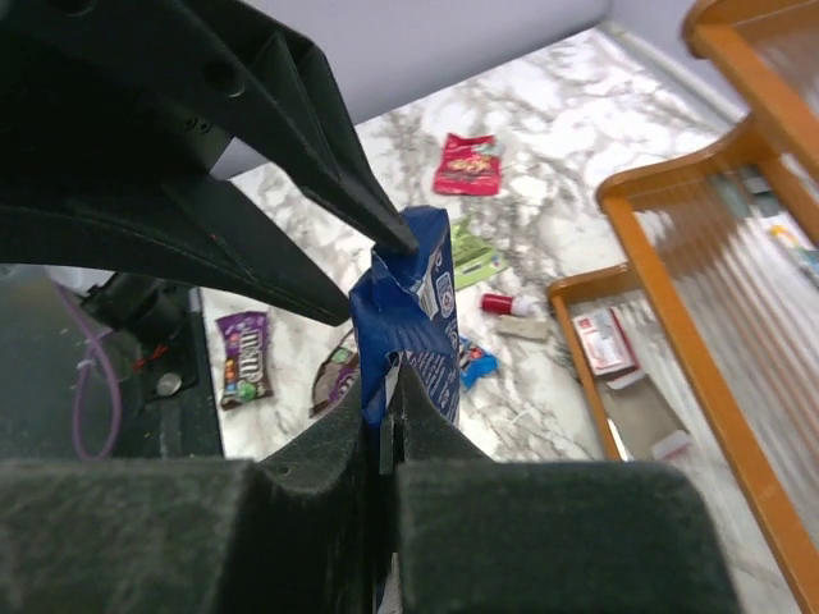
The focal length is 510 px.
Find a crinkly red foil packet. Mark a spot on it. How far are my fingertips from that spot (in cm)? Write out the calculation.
Where the fingertips would meet: at (388, 371), depth ≈ 14.9 cm
Crinkly red foil packet: at (467, 172), depth ≈ 67.1 cm
Ahead = object depth − fingertip depth = 67.1 − 14.9 = 52.2 cm
Right of the fingertips ≈ 8.1 cm
Down from the fingertips ≈ -20.1 cm
Distance = √(ahead² + right² + down²) = √(52.2² + 8.1² + (-20.1)²) = 56.5 cm
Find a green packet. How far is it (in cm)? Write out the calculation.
Pixel: (476, 261)
Edges: (454, 222), (483, 279)
Size in pixels = √((483 − 454)² + (279 − 222)²) = 64 px
True size ≈ 7.9 cm
Distance from the camera = focal length × true size / size in pixels = 510 × 7.9 / 64 = 63.0 cm
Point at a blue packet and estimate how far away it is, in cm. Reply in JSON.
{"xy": [402, 301], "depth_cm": 14.7}
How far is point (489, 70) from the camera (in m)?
0.796
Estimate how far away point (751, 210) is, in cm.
38.3
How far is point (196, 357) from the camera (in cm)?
61.0
